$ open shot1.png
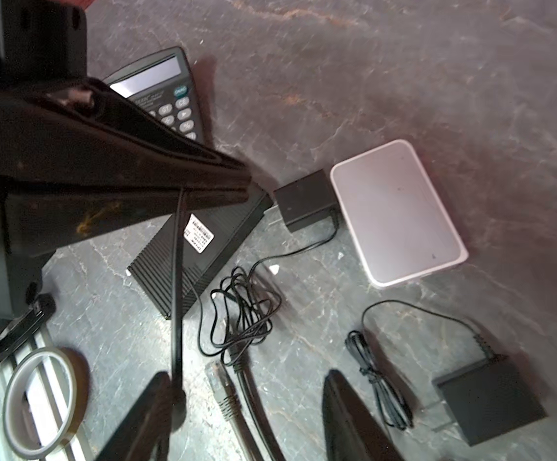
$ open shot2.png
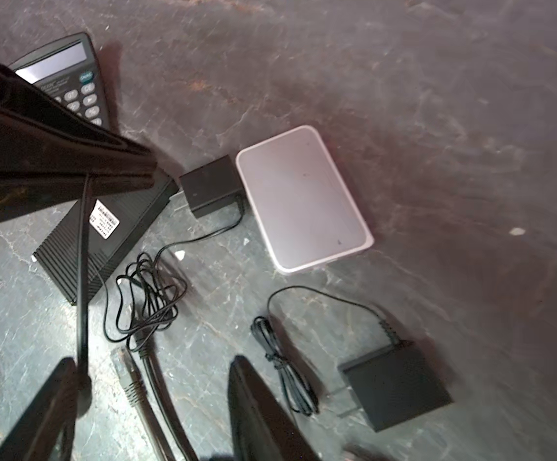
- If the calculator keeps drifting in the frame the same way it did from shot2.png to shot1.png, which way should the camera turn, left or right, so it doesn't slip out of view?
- right
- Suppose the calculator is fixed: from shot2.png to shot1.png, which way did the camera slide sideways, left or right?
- left
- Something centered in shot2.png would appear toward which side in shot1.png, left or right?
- right
